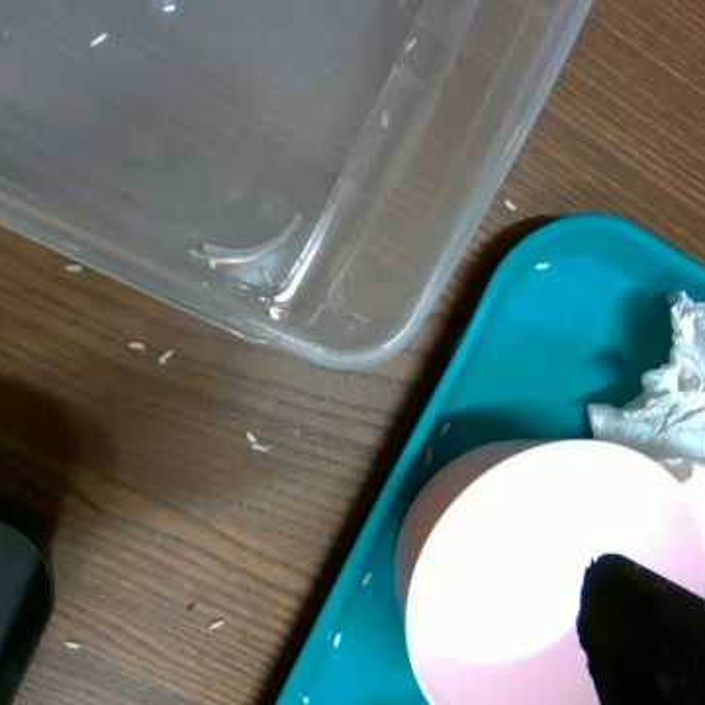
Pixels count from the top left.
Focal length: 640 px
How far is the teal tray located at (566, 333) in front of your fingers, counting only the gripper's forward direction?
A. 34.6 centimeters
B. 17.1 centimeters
B.

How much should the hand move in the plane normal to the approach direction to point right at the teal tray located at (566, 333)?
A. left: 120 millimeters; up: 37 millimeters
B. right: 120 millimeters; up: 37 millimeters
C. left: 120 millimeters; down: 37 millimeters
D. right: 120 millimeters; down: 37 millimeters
D.

